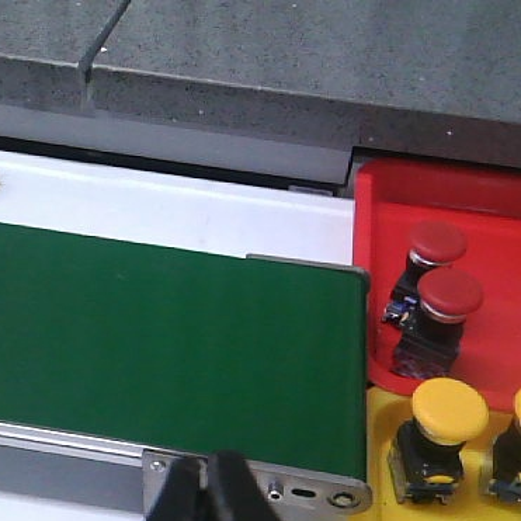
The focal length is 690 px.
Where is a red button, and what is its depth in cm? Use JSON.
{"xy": [437, 242], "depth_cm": 44.4}
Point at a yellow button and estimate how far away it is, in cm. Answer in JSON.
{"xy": [450, 410], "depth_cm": 35.3}
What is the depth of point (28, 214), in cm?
57.3
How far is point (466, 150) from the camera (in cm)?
54.3
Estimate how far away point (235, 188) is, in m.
0.609
